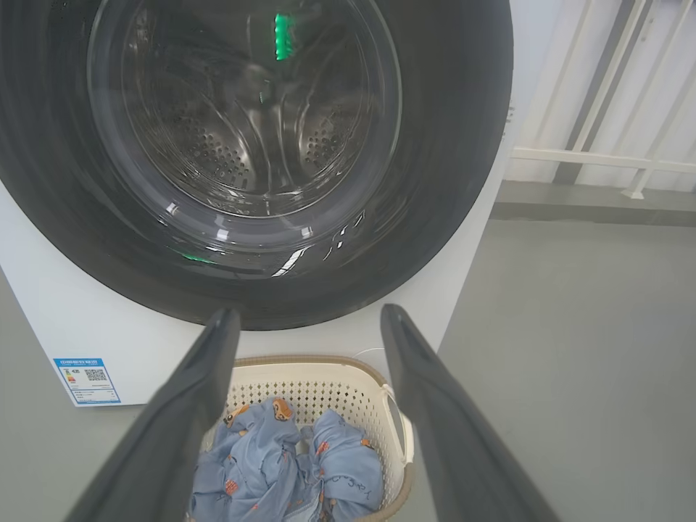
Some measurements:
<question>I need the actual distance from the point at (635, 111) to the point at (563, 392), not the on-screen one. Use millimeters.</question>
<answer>Around 1167 millimeters, point to point.</answer>
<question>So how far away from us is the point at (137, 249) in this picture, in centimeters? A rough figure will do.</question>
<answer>Looks like 37 centimeters.</answer>
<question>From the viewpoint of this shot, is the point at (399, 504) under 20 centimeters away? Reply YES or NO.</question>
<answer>NO.</answer>
